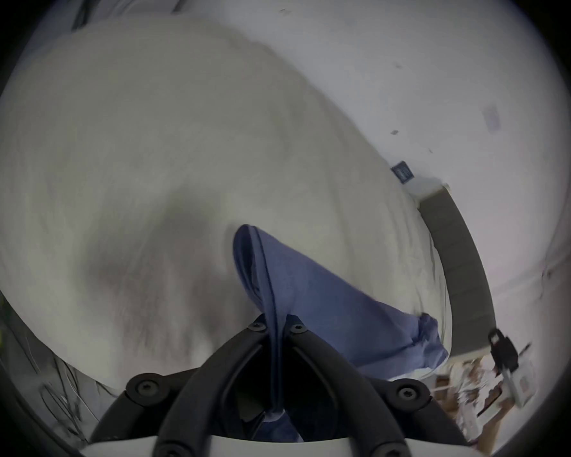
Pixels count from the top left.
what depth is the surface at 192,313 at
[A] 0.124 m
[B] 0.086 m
[A] 0.124 m
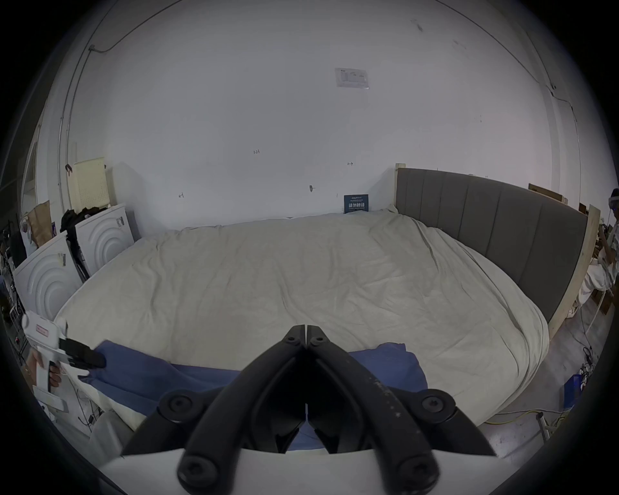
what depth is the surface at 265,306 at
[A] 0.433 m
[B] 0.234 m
[A] 0.433 m
